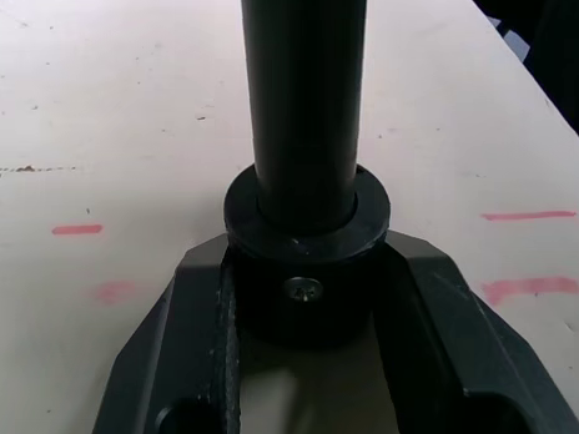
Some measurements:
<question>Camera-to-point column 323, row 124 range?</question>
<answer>Around 2.7 inches</answer>
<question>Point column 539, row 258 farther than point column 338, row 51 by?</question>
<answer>Around 2.1 inches</answer>
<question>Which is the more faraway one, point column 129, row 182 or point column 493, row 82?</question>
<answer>Point column 493, row 82</answer>
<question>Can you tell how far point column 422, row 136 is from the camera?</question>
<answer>Around 5.7 inches</answer>
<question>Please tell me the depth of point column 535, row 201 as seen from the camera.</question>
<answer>Around 5.1 inches</answer>
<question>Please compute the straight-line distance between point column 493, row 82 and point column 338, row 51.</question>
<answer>Around 4.9 inches</answer>
